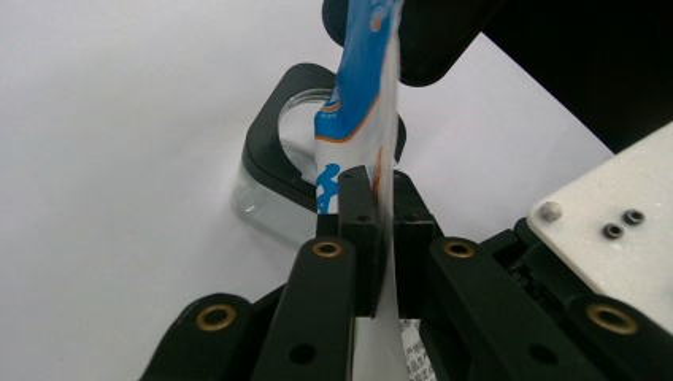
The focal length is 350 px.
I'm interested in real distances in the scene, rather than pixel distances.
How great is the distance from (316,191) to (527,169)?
0.274m

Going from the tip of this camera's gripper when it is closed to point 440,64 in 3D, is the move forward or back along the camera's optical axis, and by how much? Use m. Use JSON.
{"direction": "forward", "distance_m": 0.065}

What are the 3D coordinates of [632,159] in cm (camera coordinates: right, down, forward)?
(8.5, -0.9, 9.9)

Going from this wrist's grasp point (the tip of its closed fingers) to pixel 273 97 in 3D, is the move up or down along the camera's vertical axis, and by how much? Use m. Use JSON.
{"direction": "up", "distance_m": 0.048}

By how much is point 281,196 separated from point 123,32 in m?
0.188

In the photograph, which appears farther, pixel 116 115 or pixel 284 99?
pixel 116 115

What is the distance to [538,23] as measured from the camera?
1.725 ft

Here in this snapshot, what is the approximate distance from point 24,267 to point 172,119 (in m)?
0.115

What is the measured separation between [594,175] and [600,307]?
0.182 feet

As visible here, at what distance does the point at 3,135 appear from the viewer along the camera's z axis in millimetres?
195

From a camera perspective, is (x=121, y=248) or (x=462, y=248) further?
(x=121, y=248)

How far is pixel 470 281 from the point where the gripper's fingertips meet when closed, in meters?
0.053

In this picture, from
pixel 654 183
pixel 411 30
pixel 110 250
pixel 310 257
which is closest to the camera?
pixel 310 257

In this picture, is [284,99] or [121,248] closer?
[284,99]

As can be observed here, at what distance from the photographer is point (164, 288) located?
194 mm

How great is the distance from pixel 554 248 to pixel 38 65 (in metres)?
0.293

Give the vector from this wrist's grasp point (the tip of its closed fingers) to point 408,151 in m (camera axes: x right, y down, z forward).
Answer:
(0.052, -0.036, 0.185)

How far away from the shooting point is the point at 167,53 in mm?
251

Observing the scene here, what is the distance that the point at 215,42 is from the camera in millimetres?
269

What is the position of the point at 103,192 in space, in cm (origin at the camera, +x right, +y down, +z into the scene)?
(-13.7, 0.1, 20.1)

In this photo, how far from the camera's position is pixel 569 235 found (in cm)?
9.6

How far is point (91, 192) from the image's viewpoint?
199 millimetres

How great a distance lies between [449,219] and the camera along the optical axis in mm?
284

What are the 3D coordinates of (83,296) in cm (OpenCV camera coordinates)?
(-13.3, 5.5, 18.0)

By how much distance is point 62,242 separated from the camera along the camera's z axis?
0.609 ft

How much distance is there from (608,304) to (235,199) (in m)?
0.201

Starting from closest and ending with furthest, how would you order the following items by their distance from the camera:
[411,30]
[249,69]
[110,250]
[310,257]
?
[310,257]
[411,30]
[110,250]
[249,69]
